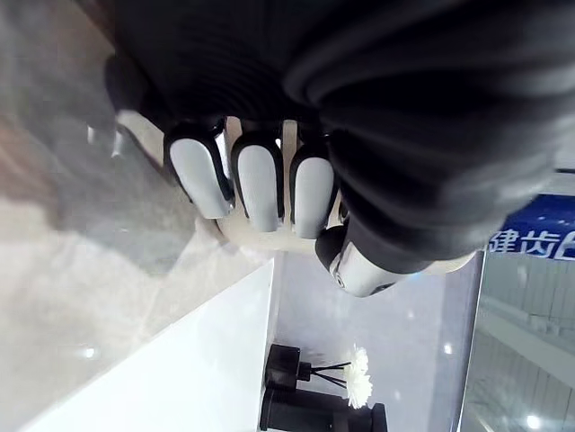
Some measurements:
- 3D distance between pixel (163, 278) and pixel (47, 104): 0.070 meters
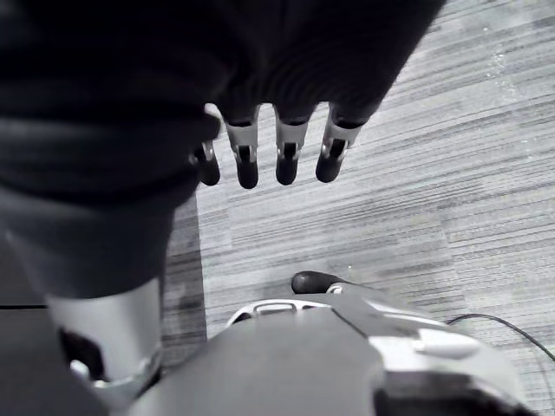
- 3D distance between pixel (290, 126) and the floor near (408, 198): 0.521 meters
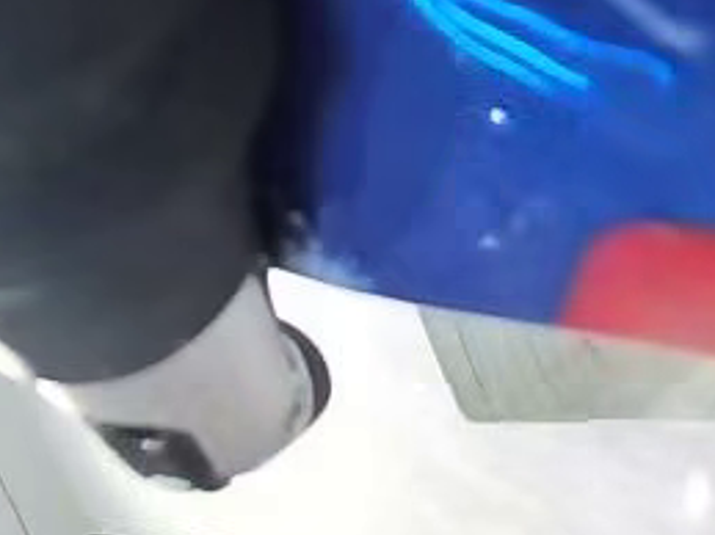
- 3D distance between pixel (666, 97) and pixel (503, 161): 0.016 meters
